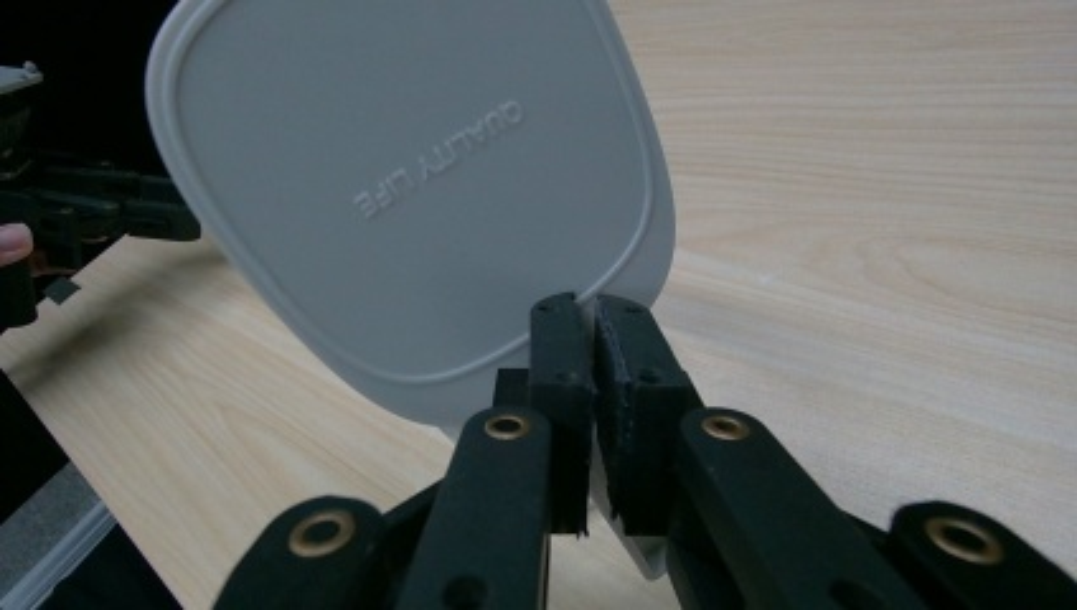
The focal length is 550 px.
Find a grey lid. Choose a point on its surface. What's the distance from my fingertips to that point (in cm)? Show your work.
Where the fingertips would meet: pixel (581, 337), depth ≈ 11.2 cm
Grey lid: pixel (420, 191), depth ≈ 9.4 cm
Forward = object depth − fingertip depth = 9.4 − 11.2 = -1.8 cm
Right of the fingertips ≈ -2.9 cm
Down from the fingertips ≈ -2.6 cm
Distance = √(forward² + right² + down²) = √((-1.8)² + (-2.9)² + (-2.6)²) = 4.3 cm
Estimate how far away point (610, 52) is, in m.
0.09
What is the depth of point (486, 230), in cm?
9.9
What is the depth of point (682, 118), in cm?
33.1
